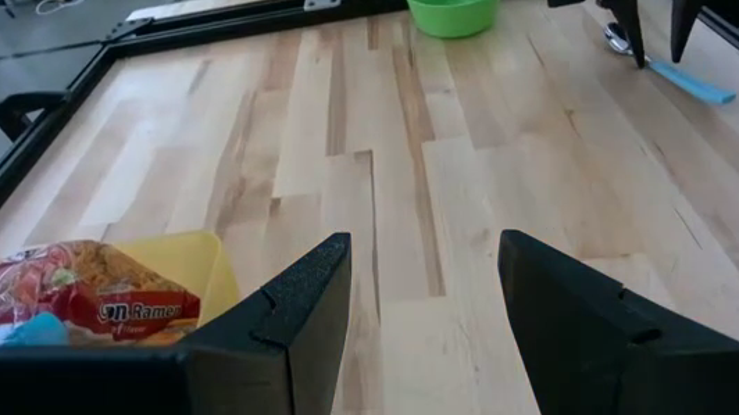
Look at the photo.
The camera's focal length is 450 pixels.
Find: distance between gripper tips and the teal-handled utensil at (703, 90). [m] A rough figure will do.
0.39 m

